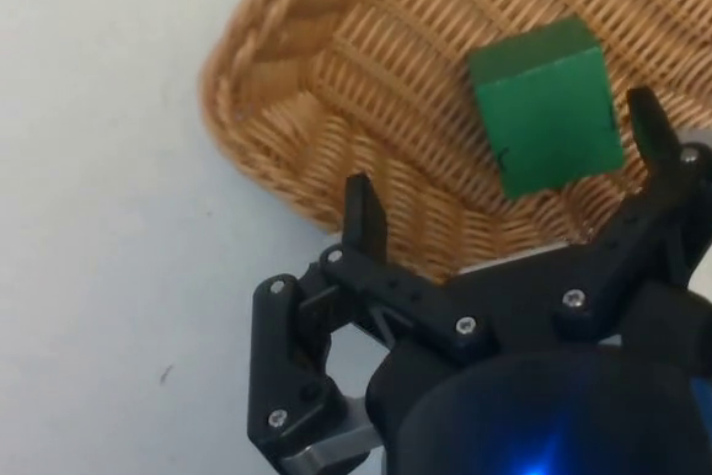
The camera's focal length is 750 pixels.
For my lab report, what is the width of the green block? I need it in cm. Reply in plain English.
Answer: The true width of the green block is 4.7 cm.
